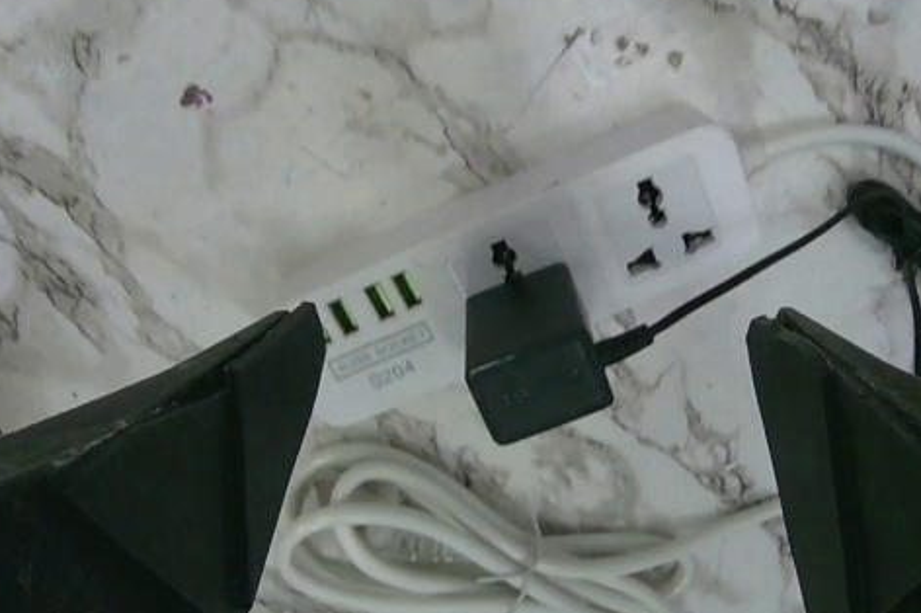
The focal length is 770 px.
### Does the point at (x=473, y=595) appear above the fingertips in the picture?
no

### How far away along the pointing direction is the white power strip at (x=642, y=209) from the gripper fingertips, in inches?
3.1 inches

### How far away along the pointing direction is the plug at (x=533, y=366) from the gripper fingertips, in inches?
0.8 inches

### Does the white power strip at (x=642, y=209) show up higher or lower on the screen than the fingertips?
higher

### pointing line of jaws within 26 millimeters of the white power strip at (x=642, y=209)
no

